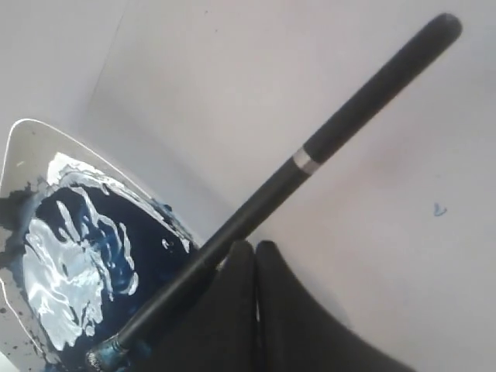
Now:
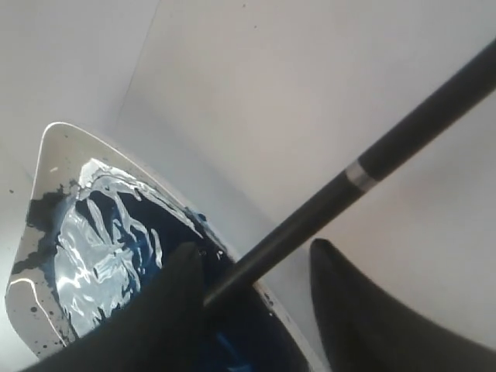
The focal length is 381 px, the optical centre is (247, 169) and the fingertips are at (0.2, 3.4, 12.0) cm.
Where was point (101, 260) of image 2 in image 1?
[71, 257]
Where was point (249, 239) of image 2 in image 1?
[214, 223]
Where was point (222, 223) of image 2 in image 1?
[188, 214]
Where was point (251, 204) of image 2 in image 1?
[214, 194]
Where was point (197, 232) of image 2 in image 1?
[163, 223]
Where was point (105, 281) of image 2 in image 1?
[75, 279]
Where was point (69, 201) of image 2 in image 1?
[37, 199]
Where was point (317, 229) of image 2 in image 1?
[271, 211]
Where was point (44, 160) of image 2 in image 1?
[11, 158]
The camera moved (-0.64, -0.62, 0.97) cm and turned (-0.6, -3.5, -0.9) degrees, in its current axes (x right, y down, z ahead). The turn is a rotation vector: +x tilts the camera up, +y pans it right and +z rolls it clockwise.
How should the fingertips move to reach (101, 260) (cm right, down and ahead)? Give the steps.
Same point in image 1: (71, 257)
Lens distortion: small
Without the rotation = (71, 257) rotated by (0.6, 3.5, 0.9) degrees = (98, 248)
Shift in y = 248 - 260 = -12 px
Pixels from centre = 248 - 169 = 79 px
Depth = (focal length * move down - pixels from centre * move ahead) / shift = (381 * (-0.62) - 79 * 0.97) / (-12) = (-236.22 - 76.63) / (-12) = -312.85 / (-12) = 26.1 cm
Right of the camera ≈ -9.9 cm
Down from the camera ≈ 6.1 cm
Offset = (right, down, depth) - fingertips = (-9.9, 6.1, 26.1) - (0.2, 3.4, 12.0) = (-10.1, 2.7, 14.1) cm
Between the fingers? no
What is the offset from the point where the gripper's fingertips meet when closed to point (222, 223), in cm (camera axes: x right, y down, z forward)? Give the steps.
Same point in image 1: (188, 214)
Lens distortion: small
Without the rotation = (188, 214) rotated by (0.6, 3.5, 0.9) degrees = (211, 209)
Shift in y = 209 - 223 = -14 px
Pixels from centre = 209 - 169 = 40 px
Depth = (focal length * move down - pixels from centre * move ahead) / shift = (381 * (-0.62) - 40 * 0.97) / (-14) = (-236.22 - 38.8) / (-14) = -275.02 / (-14) = 19.6 cm
Right of the camera = (x - centre x) * depth / focal length = (222 - 247) * 19.6 / 381 = -1.3 cm
Down from the camera = (y - centre y) * depth / focal length = (223 - 169) * 19.6 / 381 = 2.8 cm
Offset = (right, down, depth) - fingertips = (-1.3, 2.8, 19.6) - (0.2, 3.4, 12.0) = (-1.5, -0.6, 7.6) cm
Between the fingers? no
